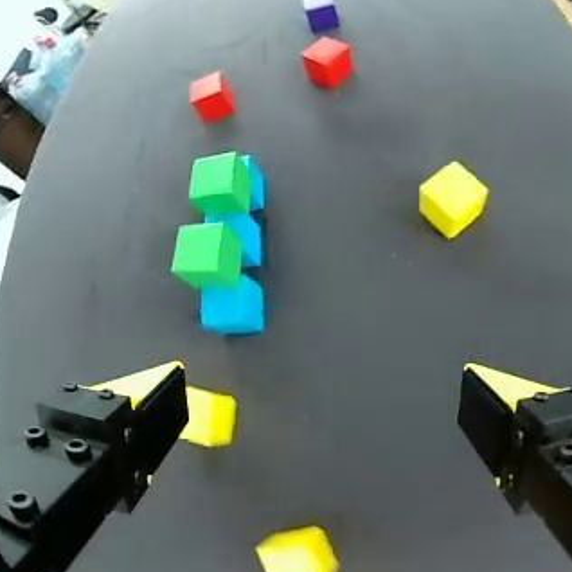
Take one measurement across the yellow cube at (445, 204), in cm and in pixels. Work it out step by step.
Actual size: about 4.0 cm
Edges: (429, 221), (474, 176)
Size in the image = sqrt((474 - 429)^2 + (221 - 176)^2) = 64 px
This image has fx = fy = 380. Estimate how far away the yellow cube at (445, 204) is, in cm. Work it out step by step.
Distance = focal length * actual size / size in the image = 380 * 4.0 / 64 = 23.8 cm
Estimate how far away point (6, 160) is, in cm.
132.1
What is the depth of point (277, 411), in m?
0.215
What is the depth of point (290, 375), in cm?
22.3
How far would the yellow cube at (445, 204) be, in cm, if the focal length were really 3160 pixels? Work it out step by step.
Distance = focal length * actual size / size in the image = 3160 * 4.0 / 64 = 197.5 cm
